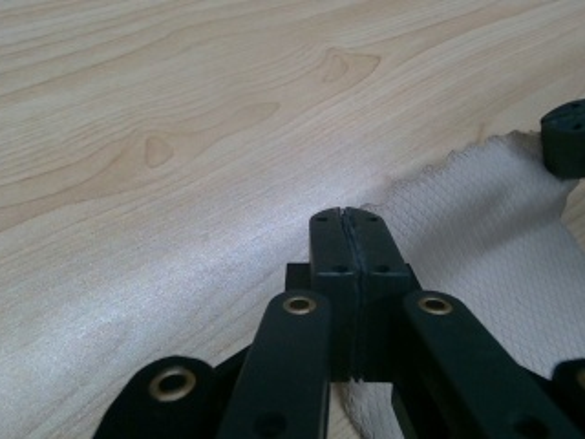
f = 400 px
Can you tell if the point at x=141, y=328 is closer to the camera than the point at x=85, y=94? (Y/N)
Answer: Y
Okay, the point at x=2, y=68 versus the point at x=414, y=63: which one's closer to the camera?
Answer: the point at x=2, y=68
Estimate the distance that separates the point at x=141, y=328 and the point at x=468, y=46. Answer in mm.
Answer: 222 mm
